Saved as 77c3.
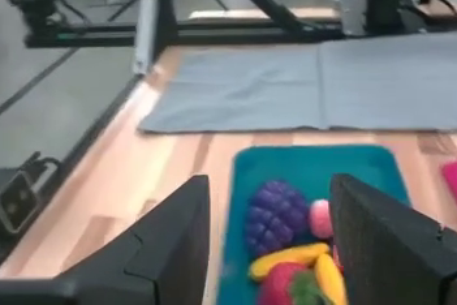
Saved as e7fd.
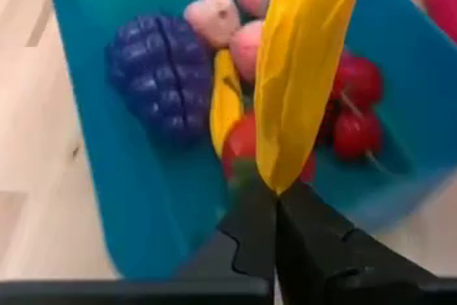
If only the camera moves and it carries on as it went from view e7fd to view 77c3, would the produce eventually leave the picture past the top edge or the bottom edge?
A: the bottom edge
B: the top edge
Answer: A
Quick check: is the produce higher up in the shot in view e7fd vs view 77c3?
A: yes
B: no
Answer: A
